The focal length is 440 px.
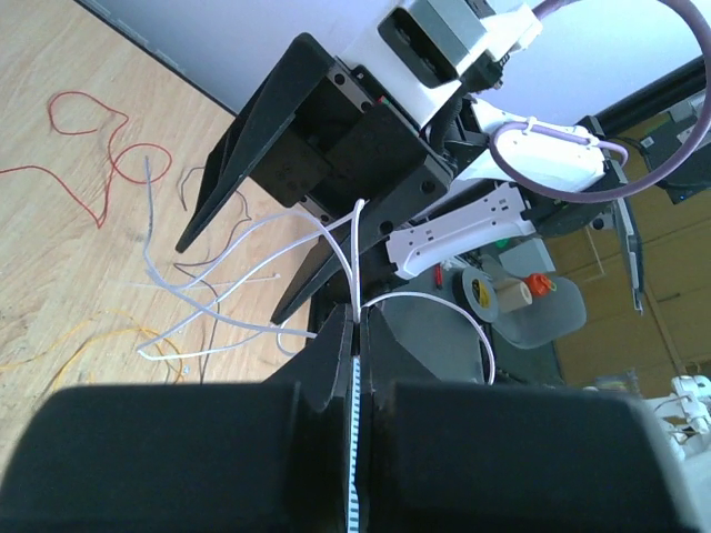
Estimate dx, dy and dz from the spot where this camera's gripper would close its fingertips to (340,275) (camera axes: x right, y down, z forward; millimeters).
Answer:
(-19, -5, 555)

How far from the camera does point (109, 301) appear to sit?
47.2 centimetres

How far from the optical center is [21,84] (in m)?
0.495

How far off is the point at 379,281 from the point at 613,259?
3.096 metres

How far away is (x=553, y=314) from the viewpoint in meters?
1.527

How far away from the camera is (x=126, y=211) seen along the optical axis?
20.75 inches

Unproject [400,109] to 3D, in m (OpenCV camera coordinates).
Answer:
(0.024, -0.087, 0.238)

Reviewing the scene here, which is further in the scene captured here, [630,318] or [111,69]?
[630,318]

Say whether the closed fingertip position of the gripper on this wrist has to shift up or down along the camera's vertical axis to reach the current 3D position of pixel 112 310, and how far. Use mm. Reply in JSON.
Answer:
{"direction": "down", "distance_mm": 29}

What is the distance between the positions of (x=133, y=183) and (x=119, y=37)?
24.7 centimetres

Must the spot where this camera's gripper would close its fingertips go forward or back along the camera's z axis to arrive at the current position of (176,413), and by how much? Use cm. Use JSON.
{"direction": "back", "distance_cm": 11.7}

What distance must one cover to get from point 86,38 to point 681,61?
887 mm

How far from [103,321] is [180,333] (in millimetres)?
85

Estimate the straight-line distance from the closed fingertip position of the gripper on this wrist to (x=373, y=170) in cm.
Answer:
12.8

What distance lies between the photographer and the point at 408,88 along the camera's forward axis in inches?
9.09

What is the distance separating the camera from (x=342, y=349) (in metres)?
0.100

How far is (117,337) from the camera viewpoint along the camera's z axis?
1.519ft

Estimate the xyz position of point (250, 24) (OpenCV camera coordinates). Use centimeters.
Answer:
(-16.8, -38.6, 68.6)

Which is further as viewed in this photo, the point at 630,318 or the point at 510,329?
the point at 630,318

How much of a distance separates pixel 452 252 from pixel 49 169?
1.640 feet

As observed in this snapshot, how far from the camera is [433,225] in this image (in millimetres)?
598

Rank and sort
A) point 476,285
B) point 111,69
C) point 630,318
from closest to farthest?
point 111,69
point 476,285
point 630,318

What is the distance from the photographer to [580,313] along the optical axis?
147.0 centimetres

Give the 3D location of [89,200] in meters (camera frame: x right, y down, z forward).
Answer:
(-0.309, -0.078, 0.499)

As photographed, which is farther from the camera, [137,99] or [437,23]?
[137,99]

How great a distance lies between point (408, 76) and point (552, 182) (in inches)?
10.66

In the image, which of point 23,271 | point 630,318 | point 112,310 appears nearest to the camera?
point 23,271
